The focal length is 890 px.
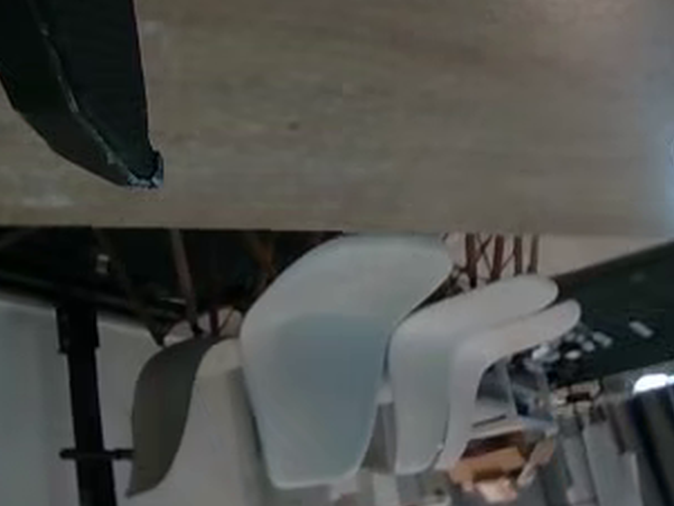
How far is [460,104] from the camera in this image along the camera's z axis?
0.55 metres

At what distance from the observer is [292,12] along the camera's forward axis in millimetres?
429

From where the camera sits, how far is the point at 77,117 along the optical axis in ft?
0.29

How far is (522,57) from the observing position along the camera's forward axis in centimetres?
50.5

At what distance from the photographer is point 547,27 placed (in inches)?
18.96

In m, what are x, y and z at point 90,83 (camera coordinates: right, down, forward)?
(-0.024, -0.016, 0.087)

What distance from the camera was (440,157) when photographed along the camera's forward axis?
2.017 feet

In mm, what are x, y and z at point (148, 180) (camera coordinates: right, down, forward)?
(-23, -9, 110)

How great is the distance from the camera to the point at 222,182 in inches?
23.19

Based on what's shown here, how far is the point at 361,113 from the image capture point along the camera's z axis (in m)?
0.54

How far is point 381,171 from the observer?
61.8 centimetres
